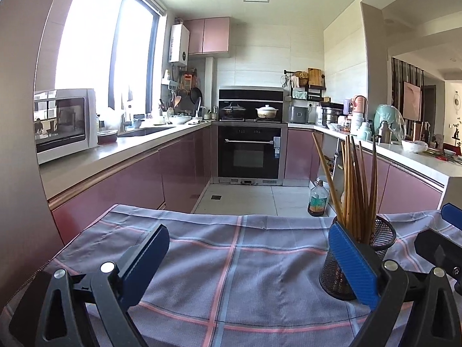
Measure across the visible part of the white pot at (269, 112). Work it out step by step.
True size ~ 25.0 cm
Edges: (256, 110), (276, 112)
Size in pixels = sqrt((276 - 256)**2 + (112 - 110)**2) = 20 px
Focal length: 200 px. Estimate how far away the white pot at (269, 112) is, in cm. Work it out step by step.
Distance = focal length * true size / size in pixels = 200 * 25.0 / 20 = 250.0 cm
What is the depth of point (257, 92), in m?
2.612
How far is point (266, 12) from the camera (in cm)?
201.8
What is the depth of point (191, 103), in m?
2.595
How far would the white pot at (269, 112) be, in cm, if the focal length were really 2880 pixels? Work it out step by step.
Distance = focal length * true size / size in pixels = 2880 * 25.0 / 20 = 3600.0 cm
